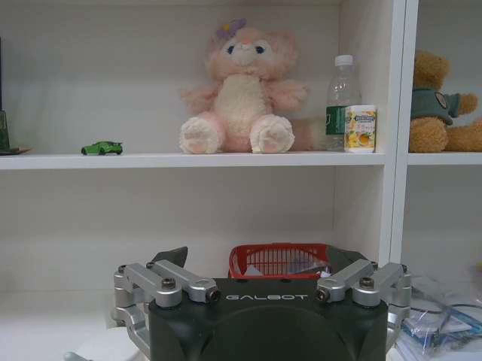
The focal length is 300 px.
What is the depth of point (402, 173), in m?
0.48
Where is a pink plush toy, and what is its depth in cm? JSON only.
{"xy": [248, 62], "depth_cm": 56.0}
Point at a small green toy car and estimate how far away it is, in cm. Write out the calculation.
Pixel: (101, 148)
Opposite edges: (82, 148), (122, 148)
Apparent size = 122 - 82 = 40 px
Physical size ≈ 7.5 cm
Depth = focal length × physical size / apparent size = 300 × 7.5 / 40 = 56.2 cm
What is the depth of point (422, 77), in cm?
58.6
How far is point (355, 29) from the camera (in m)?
0.58
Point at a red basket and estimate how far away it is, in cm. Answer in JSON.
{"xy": [276, 259], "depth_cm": 72.9}
